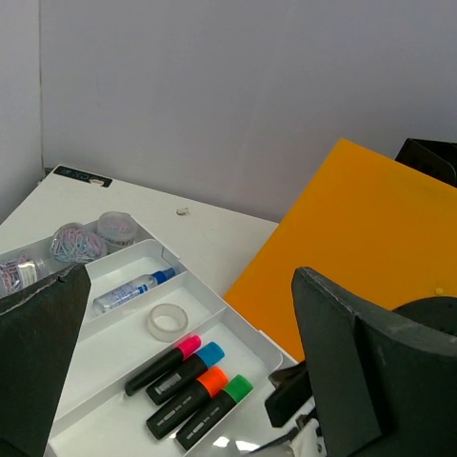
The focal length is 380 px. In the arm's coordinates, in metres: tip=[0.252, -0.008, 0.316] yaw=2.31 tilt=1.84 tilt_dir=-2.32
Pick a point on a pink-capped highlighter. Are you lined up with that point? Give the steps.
Pink-capped highlighter: pixel (185, 349)
Where the gripper would land if lowered vertically: below the picture
Gap right in the picture ≈ 0.051 m
Gap up in the picture ≈ 0.175 m
Picture right, in the arm's axes = (cos(yaw), sin(yaw)) = (cos(2.31), sin(2.31)) = (-0.674, 0.739)
Picture up, in the arm's axes = (-sin(yaw), cos(yaw)) = (-0.739, -0.674)
Move = gap right × picture right + gap up × picture up = 0.051 × (-0.674, 0.739) + 0.175 × (-0.739, -0.674) = (-0.164, -0.080) m
Target = tip + move = (0.252, -0.008) + (-0.164, -0.080) = (0.088, -0.088) m
Length of the move = √((-0.164)² + (-0.080)²) = 0.182 m
Lined up (within 0.02 m)? 0.182 ≥ 0.02, so no
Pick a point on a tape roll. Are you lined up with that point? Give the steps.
Tape roll: pixel (168, 328)
Where the gripper would land if lowered vertically: below the picture
Gap right in the picture ≈ 0.030 m
Gap up in the picture ≈ 0.217 m
Picture right, in the arm's axes = (cos(yaw), sin(yaw)) = (cos(2.31), sin(2.31)) = (-0.674, 0.739)
Picture up, in the arm's axes = (-sin(yaw), cos(yaw)) = (-0.739, -0.674)
Move = gap right × picture right + gap up × picture up = 0.030 × (-0.674, 0.739) + 0.217 × (-0.739, -0.674) = (-0.181, -0.124) m
Target = tip + move = (0.252, -0.008) + (-0.181, -0.124) = (0.071, -0.132) m
Length of the move = √((-0.181)² + (-0.124)²) = 0.219 m
Lined up (within 0.02 m)? 0.219 ≥ 0.02, so no
